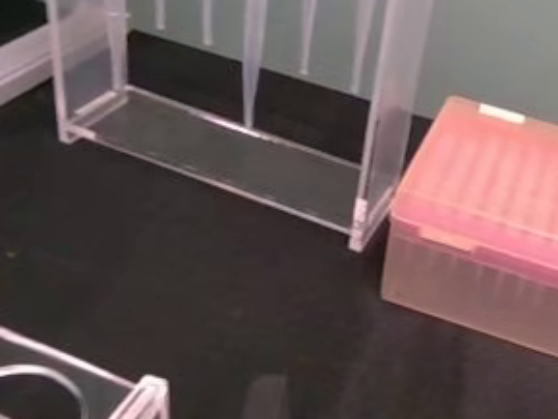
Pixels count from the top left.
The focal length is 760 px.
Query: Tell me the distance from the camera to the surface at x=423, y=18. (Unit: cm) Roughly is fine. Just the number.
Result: 29
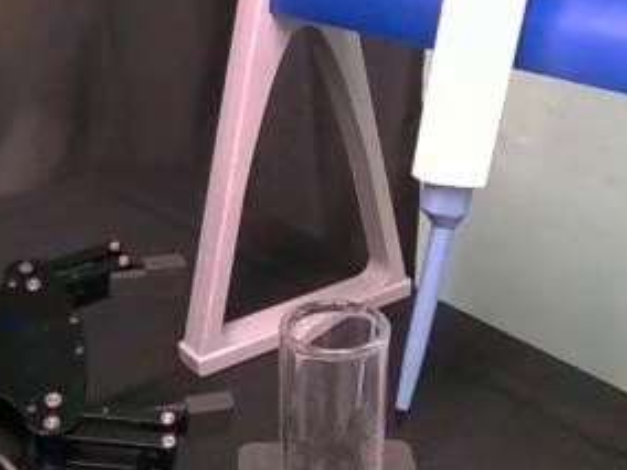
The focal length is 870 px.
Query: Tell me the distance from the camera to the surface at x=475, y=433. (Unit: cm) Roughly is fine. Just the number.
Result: 47
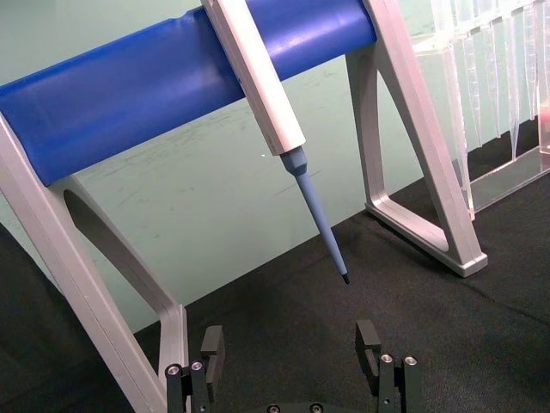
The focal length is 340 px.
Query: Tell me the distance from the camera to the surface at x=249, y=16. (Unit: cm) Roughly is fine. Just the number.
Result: 21
